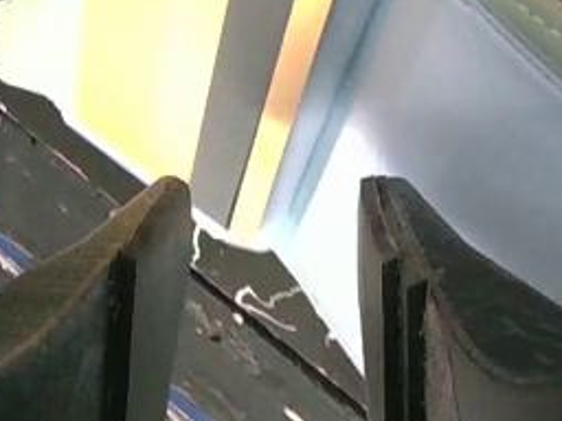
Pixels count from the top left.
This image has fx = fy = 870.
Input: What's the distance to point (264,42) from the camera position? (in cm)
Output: 15.5 centimeters
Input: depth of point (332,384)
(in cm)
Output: 24.0 centimeters
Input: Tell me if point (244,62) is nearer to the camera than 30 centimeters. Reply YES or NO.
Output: YES
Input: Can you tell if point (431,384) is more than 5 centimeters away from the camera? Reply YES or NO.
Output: YES
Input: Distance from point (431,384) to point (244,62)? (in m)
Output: 0.091 meters
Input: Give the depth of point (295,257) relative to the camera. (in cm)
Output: 19.7 centimeters
